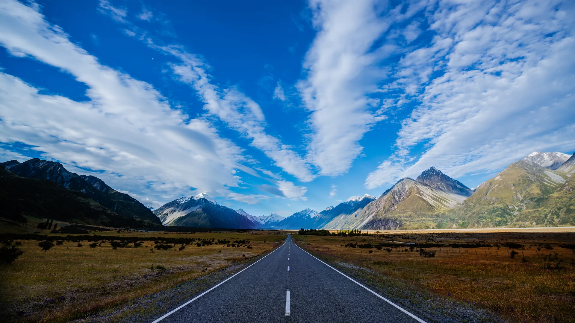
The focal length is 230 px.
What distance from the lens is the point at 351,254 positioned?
119 ft

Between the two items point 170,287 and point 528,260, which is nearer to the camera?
point 170,287

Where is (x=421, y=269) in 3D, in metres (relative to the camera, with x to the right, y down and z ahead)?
(13.83, 11.09, 23.19)

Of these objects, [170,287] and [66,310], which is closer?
[66,310]

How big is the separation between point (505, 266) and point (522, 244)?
185ft

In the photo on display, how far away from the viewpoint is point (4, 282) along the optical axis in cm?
1214

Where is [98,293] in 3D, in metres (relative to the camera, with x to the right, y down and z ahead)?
(-10.72, 7.51, 12.77)

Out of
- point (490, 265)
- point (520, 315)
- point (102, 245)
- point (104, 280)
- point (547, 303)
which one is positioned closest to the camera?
point (520, 315)

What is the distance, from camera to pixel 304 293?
11.1m

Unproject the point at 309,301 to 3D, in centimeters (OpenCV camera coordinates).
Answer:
(93, 600, 967)

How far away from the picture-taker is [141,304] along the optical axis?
32.4 feet

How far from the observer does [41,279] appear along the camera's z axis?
13320 mm

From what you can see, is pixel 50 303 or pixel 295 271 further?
pixel 295 271

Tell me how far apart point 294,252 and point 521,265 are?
2776 centimetres

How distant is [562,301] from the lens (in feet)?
40.3

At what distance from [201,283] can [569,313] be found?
734 inches

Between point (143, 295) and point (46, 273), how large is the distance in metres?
8.73

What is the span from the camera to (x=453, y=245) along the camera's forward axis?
61.5 m

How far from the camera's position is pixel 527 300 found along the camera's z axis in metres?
11.8

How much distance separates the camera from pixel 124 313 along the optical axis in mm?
8586

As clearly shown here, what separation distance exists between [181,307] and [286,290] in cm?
508

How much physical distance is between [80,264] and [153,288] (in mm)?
10890

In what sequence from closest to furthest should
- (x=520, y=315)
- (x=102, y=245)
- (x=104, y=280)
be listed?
(x=520, y=315) < (x=104, y=280) < (x=102, y=245)
